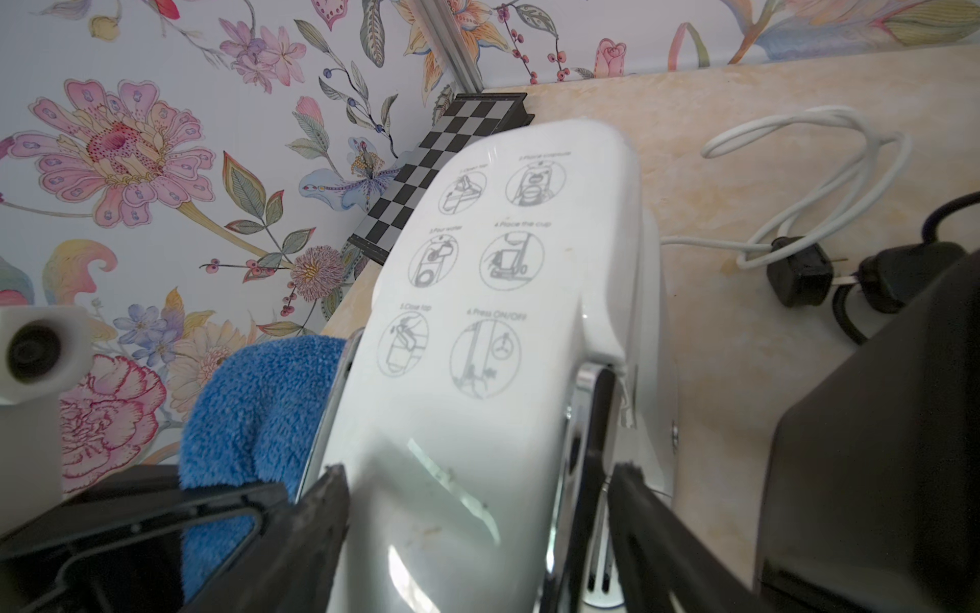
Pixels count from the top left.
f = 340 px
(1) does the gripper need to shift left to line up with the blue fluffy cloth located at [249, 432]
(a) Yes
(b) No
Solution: (a) Yes
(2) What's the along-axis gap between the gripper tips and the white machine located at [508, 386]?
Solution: 0.9 cm
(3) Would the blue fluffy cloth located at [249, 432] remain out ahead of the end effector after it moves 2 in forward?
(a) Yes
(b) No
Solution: (b) No
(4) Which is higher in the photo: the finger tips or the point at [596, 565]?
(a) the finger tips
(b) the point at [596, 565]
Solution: (a) the finger tips
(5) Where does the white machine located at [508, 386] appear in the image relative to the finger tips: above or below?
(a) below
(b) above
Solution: (b) above
